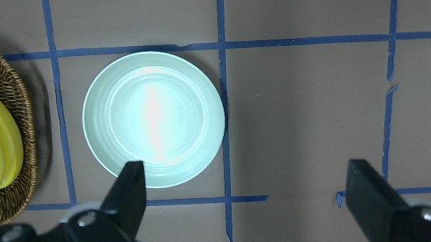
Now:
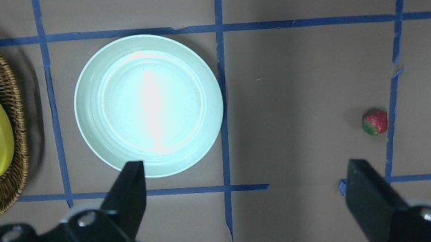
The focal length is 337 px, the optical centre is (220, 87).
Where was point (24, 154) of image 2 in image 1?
[33, 164]
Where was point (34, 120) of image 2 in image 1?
[42, 131]
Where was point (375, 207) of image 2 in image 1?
on the gripper
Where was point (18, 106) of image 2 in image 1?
[29, 118]
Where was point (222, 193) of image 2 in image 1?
[223, 204]
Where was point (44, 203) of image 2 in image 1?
[50, 212]
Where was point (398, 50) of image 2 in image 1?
[392, 68]
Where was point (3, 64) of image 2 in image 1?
[16, 78]
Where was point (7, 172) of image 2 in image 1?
[15, 182]
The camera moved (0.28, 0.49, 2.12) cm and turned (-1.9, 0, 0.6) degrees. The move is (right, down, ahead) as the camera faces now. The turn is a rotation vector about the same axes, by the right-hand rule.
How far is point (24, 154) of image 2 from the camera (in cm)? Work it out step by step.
In image 1: (33, 164)
Lens distortion: small
Corrected for the turn = (33, 164) rotated by (1.9, 0, -0.6) degrees = (35, 154)
Shift in x = 35 - 24 = 11 px
Pixels from centre = 35 - 220 = -185 px
Depth = (focal length × move right - pixels from centre × move ahead) / shift = (337 × 0.28 - (-185) × 2.12) / 11 = (94.36 - (-392.2)) / 11 = 486.56 / 11 = 44.2 cm
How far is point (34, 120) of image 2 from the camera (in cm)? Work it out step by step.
In image 1: (42, 131)
Lens distortion: small
Corrected for the turn = (42, 131) rotated by (1.9, 0, -0.6) degrees = (43, 122)
Shift in x = 43 - 34 = 9 px, too small to triangulate
Depth by eye ≈ 47.8 cm
